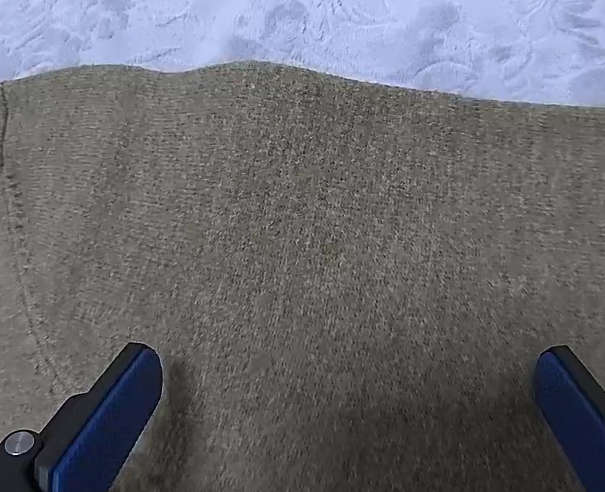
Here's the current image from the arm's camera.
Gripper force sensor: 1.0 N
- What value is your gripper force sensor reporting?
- My gripper force sensor is reporting 1.0 N.
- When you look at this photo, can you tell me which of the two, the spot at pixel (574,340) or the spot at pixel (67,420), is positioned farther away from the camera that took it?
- That's the spot at pixel (574,340).
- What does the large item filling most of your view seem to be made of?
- Knitted fabric, possibly wool
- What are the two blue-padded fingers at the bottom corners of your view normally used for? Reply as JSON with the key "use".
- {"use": "gripping and holding objects"}
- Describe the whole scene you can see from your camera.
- A grayish-brown knitted item, probably a garment, fills most of the view, with a seam running down its left side. Behind it at the top is a pale lavender, textured, soft-looking fabric. Two dark gripper fingers with blue pads reach in from the lower left and lower right.
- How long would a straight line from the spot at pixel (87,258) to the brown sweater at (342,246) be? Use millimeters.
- Approximately 87 millimetres.
